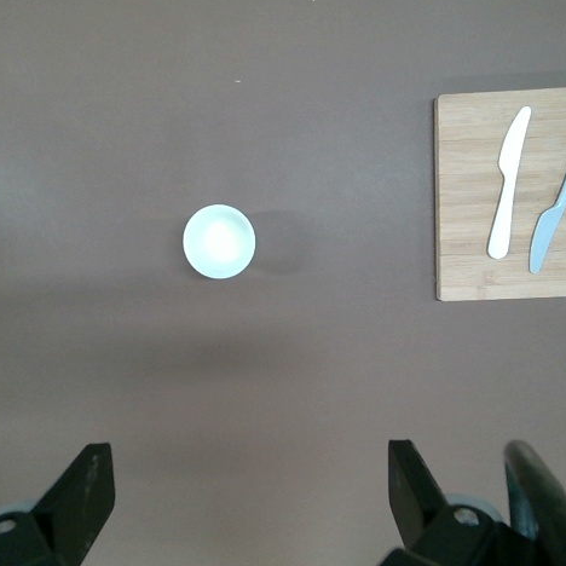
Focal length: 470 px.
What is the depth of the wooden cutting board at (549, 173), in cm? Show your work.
Actual size ≈ 23.8 cm
Endpoints: (547, 89), (554, 295)
Size in pixels = √((554 - 547)² + (295 - 89)²) = 206 px
Distance = focal length × actual size / size in pixels = 470 × 23.8 / 206 = 54.3 cm
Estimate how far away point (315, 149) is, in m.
0.554
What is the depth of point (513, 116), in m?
0.531
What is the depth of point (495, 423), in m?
0.586
